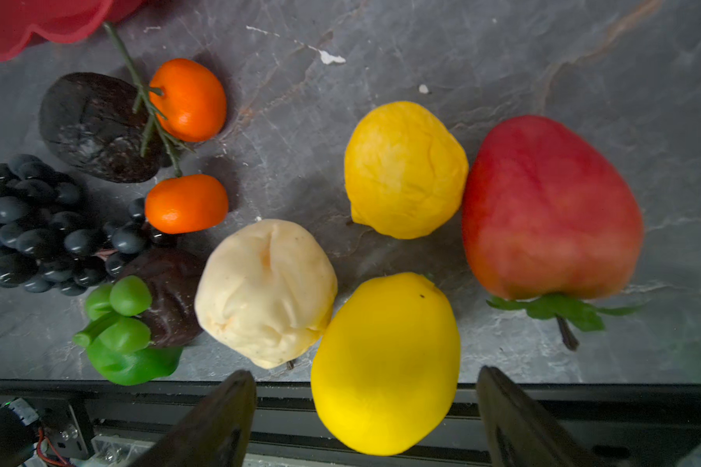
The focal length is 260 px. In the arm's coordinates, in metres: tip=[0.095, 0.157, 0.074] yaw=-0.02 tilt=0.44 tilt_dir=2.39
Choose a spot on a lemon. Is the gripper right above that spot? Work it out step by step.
Lemon: pixel (385, 367)
Spot straight below the gripper: (374, 355)
Offset right in the picture: about 0.005 m
Offset up in the picture: about -0.004 m
Picture right, in the arm's axes = (cos(yaw), sin(yaw)) = (cos(-0.02), sin(-0.02)) = (1.000, -0.020)
Picture up, in the arm's axes = (-sin(yaw), cos(yaw)) = (0.020, 1.000)
Move = offset right * picture right + offset up * picture up = 0.005 * (1.000, -0.020) + (-0.004) * (0.020, 1.000) = (0.005, -0.004) m
Goal = tip + move = (0.095, 0.157) + (0.005, -0.004) = (0.100, 0.153) m
Length of the move = sqrt(0.005^2 + (-0.004)^2) = 0.006 m
Lined up (within 0.02 m)? 0.006 < 0.02, so yes
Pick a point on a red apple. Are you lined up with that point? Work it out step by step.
Red apple: pixel (554, 224)
Spot straight below the gripper: (374, 355)
Offset right in the picture: about 0.059 m
Offset up in the picture: about 0.053 m
Picture right, in the arm's axes = (cos(yaw), sin(yaw)) = (cos(-0.02), sin(-0.02)) = (1.000, -0.020)
Picture up, in the arm's axes = (-sin(yaw), cos(yaw)) = (0.020, 1.000)
Move = offset right * picture right + offset up * picture up = 0.059 * (1.000, -0.020) + 0.053 * (0.020, 1.000) = (0.060, 0.052) m
Goal = tip + move = (0.095, 0.157) + (0.060, 0.052) = (0.155, 0.209) m
Length of the move = sqrt(0.060^2 + 0.052^2) = 0.079 m
Lined up (within 0.02 m)? 0.079 >= 0.02, so no
